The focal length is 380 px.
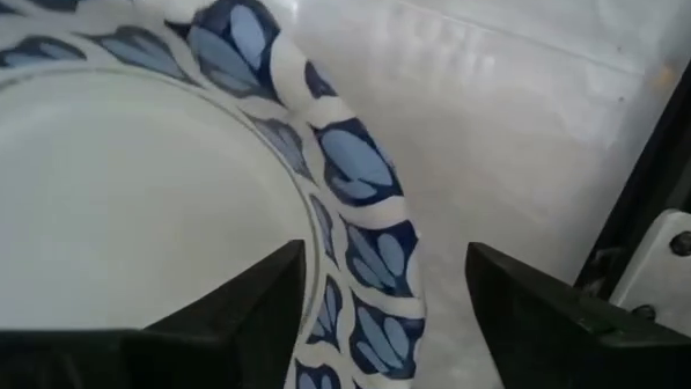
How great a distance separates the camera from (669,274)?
0.139 m

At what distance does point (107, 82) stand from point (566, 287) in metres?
0.148

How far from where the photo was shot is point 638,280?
0.458 feet

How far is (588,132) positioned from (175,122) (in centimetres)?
15.5

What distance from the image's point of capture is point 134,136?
0.135 meters

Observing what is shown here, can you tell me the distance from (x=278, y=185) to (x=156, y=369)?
0.333ft

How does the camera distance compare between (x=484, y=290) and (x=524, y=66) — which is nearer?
(x=484, y=290)

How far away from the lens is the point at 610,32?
133mm

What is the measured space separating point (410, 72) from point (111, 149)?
0.110 m

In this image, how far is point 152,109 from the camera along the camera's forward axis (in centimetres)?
13.2

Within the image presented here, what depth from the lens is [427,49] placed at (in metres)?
0.130

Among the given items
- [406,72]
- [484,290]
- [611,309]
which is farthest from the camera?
[406,72]

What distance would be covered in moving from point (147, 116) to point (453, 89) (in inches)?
4.30

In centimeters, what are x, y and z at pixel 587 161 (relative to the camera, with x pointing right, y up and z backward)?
(9.6, 1.3, -14.6)

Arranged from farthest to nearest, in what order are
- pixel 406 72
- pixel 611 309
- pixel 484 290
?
pixel 406 72
pixel 484 290
pixel 611 309

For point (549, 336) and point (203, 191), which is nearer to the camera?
point (549, 336)

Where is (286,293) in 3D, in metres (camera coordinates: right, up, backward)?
(-0.013, -0.022, -0.086)

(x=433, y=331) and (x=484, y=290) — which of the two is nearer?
(x=484, y=290)

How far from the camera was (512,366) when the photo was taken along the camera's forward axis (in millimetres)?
82

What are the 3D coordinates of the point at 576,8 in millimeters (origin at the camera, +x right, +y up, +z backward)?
(82, 66, -130)

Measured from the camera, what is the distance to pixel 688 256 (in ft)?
0.449

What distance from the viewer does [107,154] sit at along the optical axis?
136 millimetres

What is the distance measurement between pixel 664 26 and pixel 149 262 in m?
0.210
